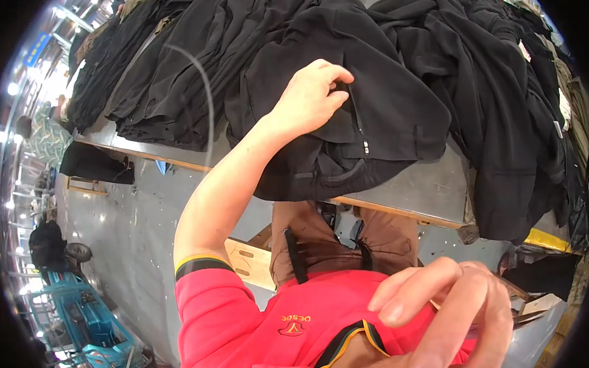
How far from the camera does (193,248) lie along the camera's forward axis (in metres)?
0.208

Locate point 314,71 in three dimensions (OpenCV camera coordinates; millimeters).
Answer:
(23, -130, 203)

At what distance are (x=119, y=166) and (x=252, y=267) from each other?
2.207 metres

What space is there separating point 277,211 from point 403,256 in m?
0.379

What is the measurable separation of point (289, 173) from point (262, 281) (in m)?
0.428

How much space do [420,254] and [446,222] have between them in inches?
37.00

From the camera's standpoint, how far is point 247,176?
0.734ft

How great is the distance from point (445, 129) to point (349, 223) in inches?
36.26

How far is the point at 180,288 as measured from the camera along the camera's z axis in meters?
0.173

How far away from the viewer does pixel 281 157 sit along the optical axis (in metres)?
0.284

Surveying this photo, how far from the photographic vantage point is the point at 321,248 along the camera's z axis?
463mm

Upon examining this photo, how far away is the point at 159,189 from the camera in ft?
4.557

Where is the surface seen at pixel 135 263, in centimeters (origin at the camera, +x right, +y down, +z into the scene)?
(-152.7, 73.6, 131.9)

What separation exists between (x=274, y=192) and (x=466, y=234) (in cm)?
37.1

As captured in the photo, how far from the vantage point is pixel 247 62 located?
0.330 metres

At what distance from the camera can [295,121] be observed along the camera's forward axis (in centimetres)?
20.7

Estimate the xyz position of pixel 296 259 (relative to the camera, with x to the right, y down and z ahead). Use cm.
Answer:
(0.5, 17.6, 44.4)

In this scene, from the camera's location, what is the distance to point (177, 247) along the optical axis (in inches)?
8.41
